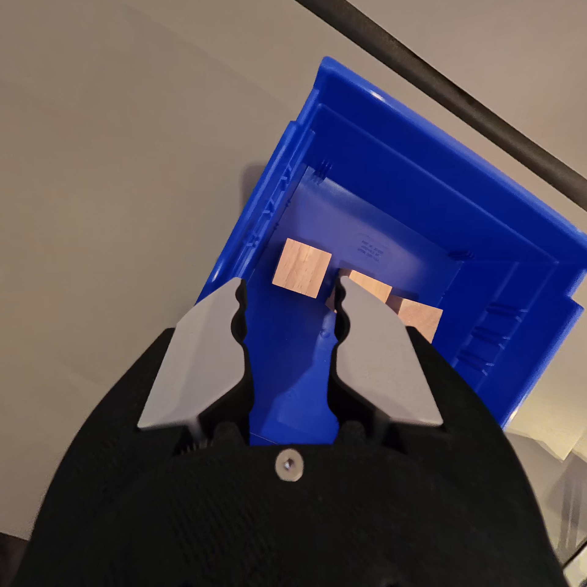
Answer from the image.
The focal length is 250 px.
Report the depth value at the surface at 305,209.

About 23.0 cm.

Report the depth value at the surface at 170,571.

About 3.8 cm.

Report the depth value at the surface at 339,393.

About 7.2 cm.

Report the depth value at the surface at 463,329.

About 21.9 cm.

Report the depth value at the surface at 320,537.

About 4.1 cm.

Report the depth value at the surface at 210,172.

About 22.1 cm.

